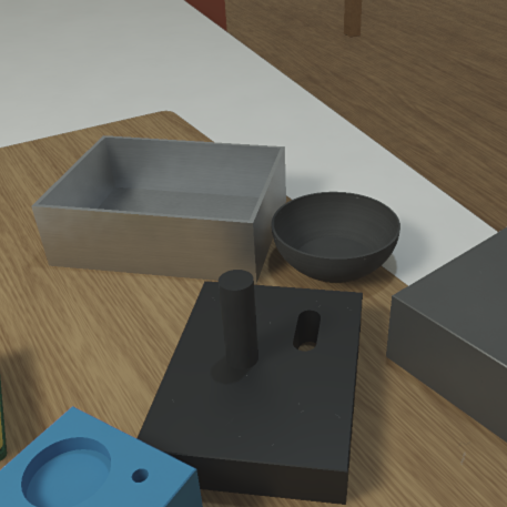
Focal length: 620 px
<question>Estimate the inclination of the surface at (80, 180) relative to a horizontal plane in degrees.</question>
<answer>90 deg</answer>
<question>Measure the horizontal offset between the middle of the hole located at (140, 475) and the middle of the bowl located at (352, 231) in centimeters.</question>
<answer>21.4 cm</answer>
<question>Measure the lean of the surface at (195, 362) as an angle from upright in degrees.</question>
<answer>90 deg</answer>
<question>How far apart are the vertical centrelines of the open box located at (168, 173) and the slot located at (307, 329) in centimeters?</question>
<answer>16.5 cm</answer>
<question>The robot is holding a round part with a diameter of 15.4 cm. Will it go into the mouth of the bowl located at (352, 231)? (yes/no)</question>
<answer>No</answer>
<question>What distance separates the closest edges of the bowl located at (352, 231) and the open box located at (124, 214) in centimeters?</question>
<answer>0.5 cm</answer>
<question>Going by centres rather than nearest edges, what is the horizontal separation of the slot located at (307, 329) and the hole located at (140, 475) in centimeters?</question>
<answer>12.1 cm</answer>
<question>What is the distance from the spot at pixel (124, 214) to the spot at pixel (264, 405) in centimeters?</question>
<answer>16.5 cm</answer>
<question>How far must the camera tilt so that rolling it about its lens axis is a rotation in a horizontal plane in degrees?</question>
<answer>56 deg</answer>
